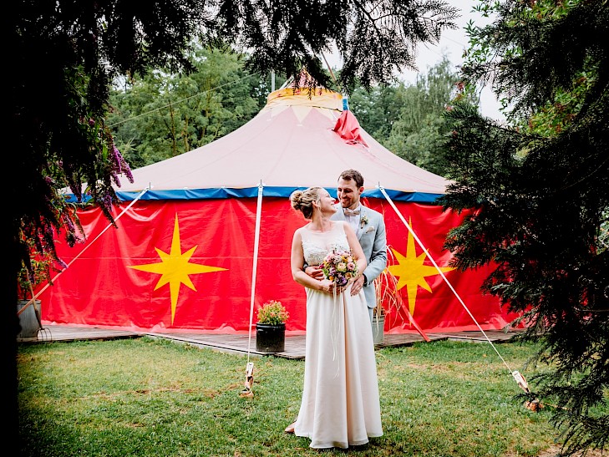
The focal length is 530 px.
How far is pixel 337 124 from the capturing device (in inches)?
390

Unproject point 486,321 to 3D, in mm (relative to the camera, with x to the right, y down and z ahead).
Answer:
(3083, 1569, 8891)

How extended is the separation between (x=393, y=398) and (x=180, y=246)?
4.69 metres

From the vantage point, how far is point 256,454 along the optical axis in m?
3.48

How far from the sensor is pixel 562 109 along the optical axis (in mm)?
5333

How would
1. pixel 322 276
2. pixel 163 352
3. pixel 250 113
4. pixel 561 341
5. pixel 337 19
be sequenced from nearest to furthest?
pixel 561 341, pixel 337 19, pixel 322 276, pixel 163 352, pixel 250 113

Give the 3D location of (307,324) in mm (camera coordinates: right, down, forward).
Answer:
(26, 671, 3737)

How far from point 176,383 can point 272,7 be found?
4108 millimetres

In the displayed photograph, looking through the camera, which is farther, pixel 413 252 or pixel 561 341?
pixel 413 252

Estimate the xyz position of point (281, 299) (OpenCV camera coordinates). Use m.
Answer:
(-0.33, 1.06, 7.99)

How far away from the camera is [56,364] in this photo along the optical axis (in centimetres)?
633

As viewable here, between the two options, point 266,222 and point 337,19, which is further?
point 266,222

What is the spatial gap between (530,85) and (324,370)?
219cm

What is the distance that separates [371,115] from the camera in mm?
33831

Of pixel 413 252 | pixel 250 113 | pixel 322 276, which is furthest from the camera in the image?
pixel 250 113

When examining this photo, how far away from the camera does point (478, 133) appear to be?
205 centimetres

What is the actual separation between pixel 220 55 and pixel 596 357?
233cm

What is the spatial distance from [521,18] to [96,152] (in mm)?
2135

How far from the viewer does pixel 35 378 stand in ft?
18.5

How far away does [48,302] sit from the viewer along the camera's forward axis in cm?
940

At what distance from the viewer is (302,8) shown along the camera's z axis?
2.34 metres

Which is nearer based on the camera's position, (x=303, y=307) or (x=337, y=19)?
(x=337, y=19)

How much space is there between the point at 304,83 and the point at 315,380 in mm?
2061
